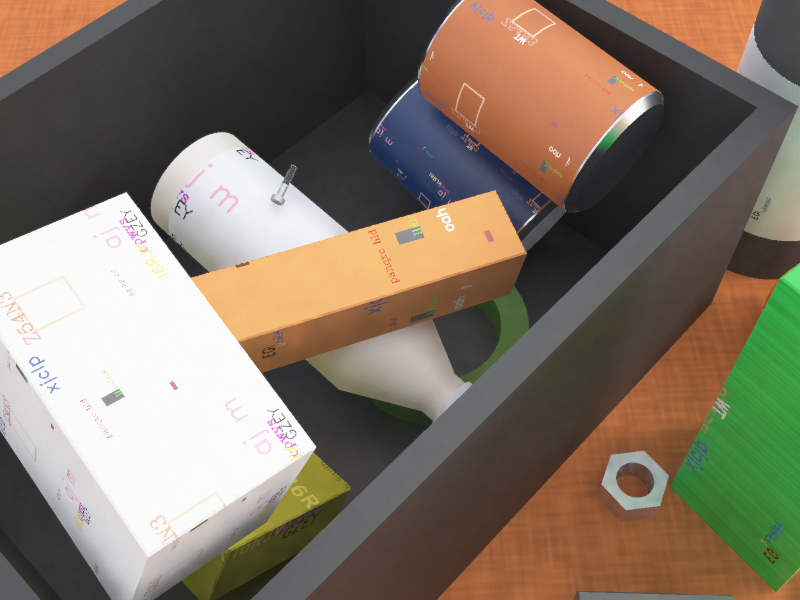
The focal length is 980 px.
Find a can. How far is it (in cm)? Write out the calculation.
Pixel: (539, 97)
Endpoints: (443, 16), (631, 166)
Size in pixels = sqrt((631 - 443)^2 + (166 - 16)^2) = 241 px
True size ≈ 12.4 cm
Distance from the camera = focal length * true size / size in pixels = 980 * 12.4 / 241 = 50.4 cm
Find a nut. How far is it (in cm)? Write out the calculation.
Pixel: (643, 472)
Endpoints: (621, 521), (644, 451)
Size in pixels = sqrt((644 - 621)^2 + (521 - 451)^2) = 74 px
True size ≈ 4.0 cm
Distance from the camera = focal length * true size / size in pixels = 980 * 4.0 / 74 = 53.0 cm
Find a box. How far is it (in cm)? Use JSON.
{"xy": [367, 281], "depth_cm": 45.4}
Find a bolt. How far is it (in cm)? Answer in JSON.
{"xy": [283, 187], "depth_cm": 52.0}
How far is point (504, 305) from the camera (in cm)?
57.8
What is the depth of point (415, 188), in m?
0.57
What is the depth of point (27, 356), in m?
0.32
